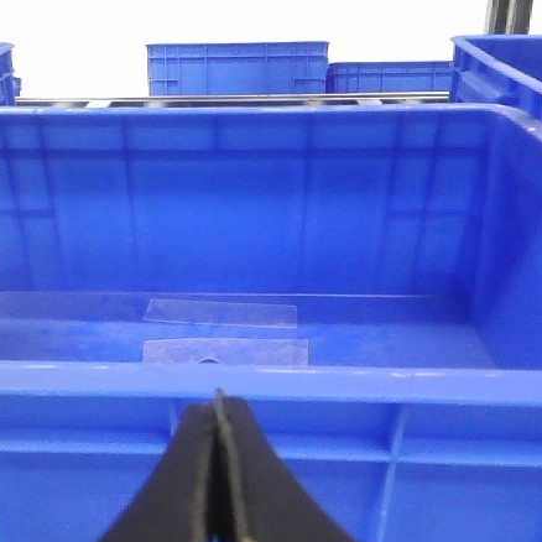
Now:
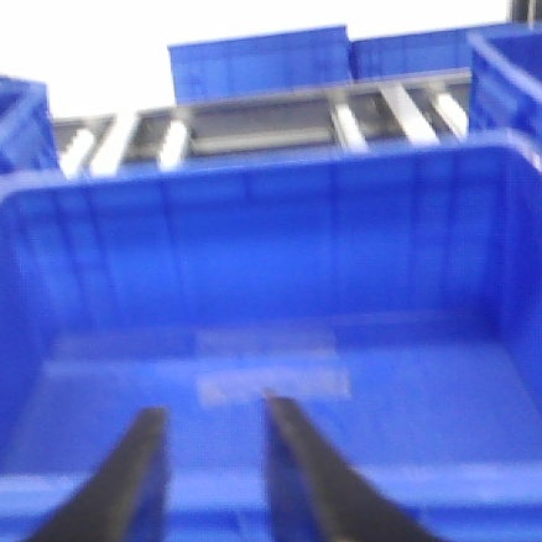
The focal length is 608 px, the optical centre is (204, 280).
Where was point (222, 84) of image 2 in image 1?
[199, 88]
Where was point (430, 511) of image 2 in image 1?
[407, 422]
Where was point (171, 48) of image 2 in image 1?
[150, 47]
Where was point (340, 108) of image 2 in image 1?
hidden
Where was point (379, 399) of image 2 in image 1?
hidden
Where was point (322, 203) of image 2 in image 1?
[295, 160]
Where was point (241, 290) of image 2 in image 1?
[201, 253]
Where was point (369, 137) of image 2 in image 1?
hidden
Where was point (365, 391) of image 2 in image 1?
[326, 365]
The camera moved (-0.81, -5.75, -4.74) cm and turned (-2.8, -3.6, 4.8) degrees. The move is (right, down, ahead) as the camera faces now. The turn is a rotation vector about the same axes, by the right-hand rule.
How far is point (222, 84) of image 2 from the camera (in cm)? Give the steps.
Match in image 1: (199, 88)
Lens distortion: small
Without the rotation = (199, 88) rotated by (2.8, 3.6, -4.8) degrees = (220, 54)
Parallax in y = 54 − 84 = -30 px
Pixels from centre = 54 − 280 = -226 px
Depth = (focal length × move down − pixels from centre × move ahead) ÷ parallax = (608 × (-5.75) − (-226) × (-4.74)) ÷ (-30) = (-3496 − 1071.24) ÷ (-30) = -4567.24 ÷ (-30) = 152.2 cm
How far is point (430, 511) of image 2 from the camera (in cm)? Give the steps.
Match in image 1: (407, 422)
Lens distortion: small
Without the rotation = (407, 422) rotated by (2.8, 3.6, -4.8) degrees = (458, 375)
Parallax in y = 375 − 511 = -136 px
Pixels from centre = 375 − 280 = 95 px
Depth = (focal length × move down − pixels from centre × move ahead) ÷ parallax = (608 × (-5.75) − 95 × (-4.74)) ÷ (-136) = (-3496 − (-450.3)) ÷ (-136) = -3045.7 ÷ (-136) = 22.4 cm
